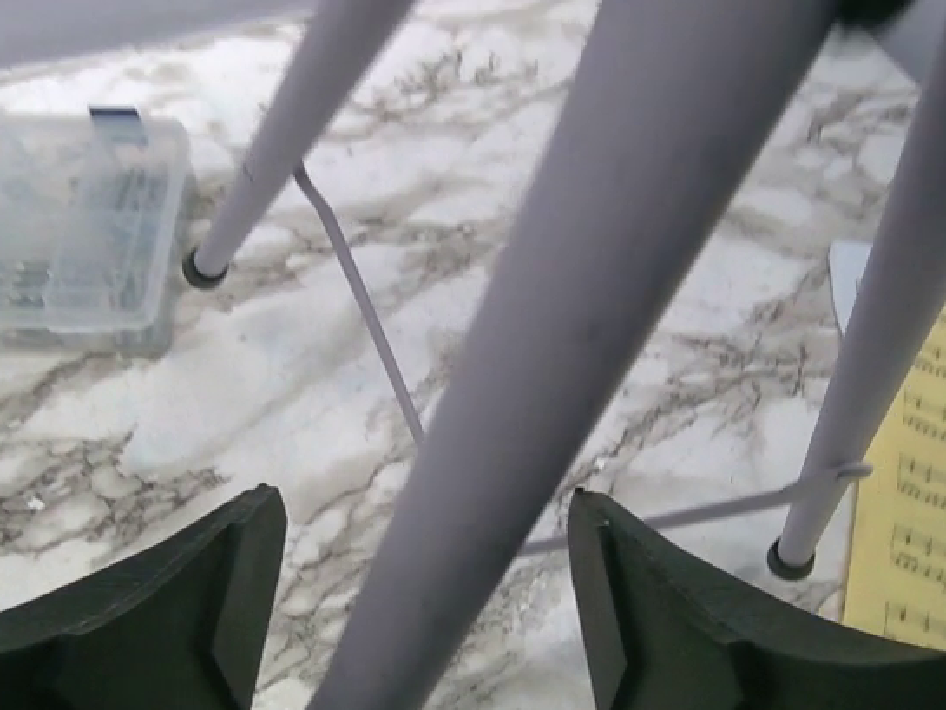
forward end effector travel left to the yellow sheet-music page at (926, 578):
2.9 in
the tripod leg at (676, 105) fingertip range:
3.9 in
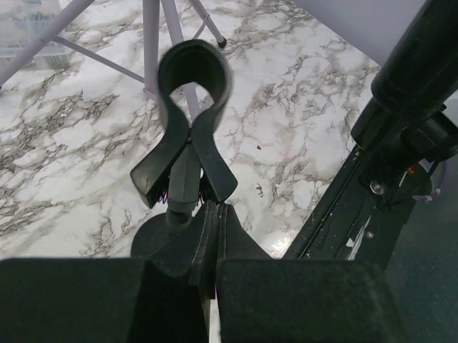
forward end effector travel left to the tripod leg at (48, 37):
10.4 in
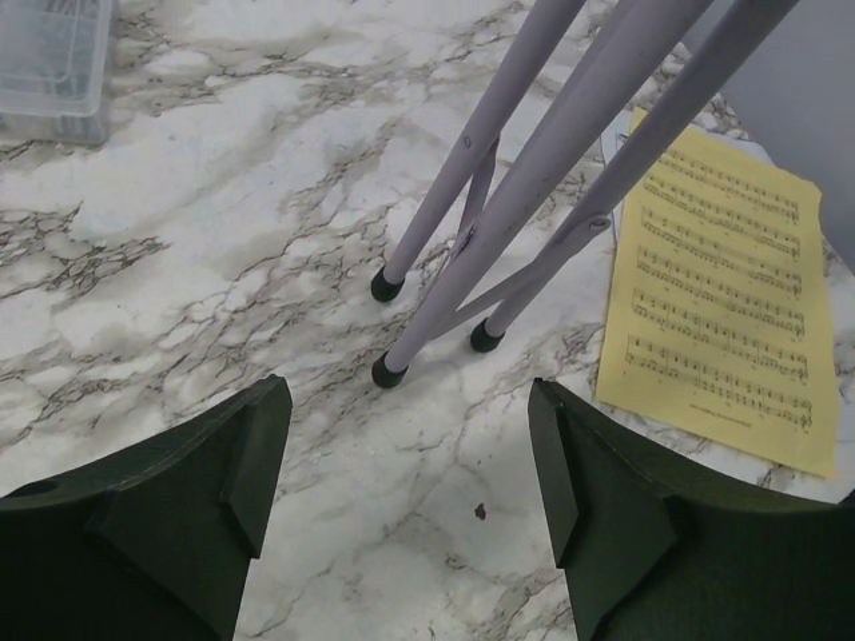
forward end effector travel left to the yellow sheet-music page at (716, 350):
6.8 in
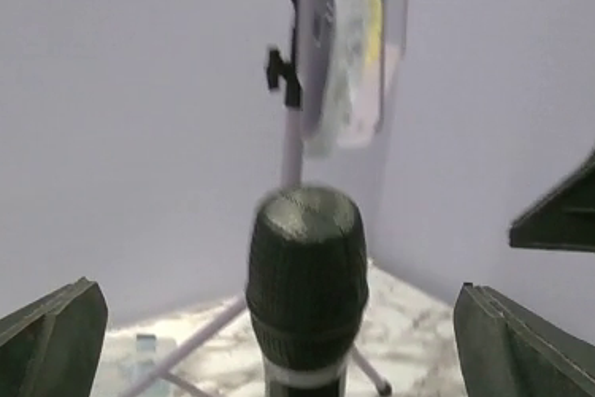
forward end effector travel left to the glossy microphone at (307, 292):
1.4 in
